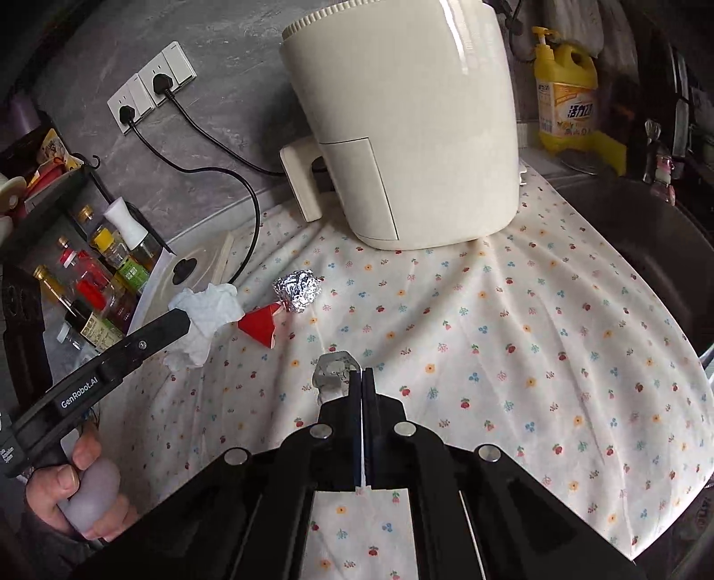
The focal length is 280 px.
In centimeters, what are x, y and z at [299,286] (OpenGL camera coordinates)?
(-5.4, 1.9, -25.3)

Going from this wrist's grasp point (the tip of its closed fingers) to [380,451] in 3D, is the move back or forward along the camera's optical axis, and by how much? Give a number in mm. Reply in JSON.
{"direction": "back", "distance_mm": 56}

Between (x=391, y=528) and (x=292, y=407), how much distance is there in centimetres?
12.5

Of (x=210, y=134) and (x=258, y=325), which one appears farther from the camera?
(x=210, y=134)

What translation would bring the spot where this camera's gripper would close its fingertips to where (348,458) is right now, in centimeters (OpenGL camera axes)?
(-0.3, -0.7, 5.9)

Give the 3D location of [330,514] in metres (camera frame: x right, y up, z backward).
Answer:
(-0.018, -0.146, -0.152)

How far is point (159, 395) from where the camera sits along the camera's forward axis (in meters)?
0.271

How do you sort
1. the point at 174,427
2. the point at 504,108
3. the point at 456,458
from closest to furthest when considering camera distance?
the point at 456,458 < the point at 504,108 < the point at 174,427

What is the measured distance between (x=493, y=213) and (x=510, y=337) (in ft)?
0.416

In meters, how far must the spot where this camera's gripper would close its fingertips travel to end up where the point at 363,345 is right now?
0.105

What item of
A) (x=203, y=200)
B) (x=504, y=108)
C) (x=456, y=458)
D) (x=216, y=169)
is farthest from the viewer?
(x=203, y=200)

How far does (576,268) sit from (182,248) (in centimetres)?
64.4

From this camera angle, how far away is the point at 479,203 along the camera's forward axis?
22.8 cm

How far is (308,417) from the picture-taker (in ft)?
0.675

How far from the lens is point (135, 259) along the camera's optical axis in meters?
0.391

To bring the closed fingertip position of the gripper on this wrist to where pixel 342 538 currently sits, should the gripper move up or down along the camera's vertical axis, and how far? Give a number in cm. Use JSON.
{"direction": "down", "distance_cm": 12.2}

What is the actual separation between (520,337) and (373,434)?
0.546 ft

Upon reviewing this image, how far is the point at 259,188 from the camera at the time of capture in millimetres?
435

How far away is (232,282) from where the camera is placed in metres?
0.352

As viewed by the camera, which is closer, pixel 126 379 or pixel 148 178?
pixel 126 379

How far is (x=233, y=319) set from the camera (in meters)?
0.181

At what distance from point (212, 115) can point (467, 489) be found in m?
0.515

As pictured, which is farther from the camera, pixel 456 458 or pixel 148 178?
pixel 148 178

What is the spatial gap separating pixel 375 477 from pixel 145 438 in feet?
1.119

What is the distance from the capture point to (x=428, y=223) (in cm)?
24.8

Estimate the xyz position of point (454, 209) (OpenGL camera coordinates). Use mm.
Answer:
(91, 90, -234)

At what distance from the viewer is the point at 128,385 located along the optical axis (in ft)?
1.007
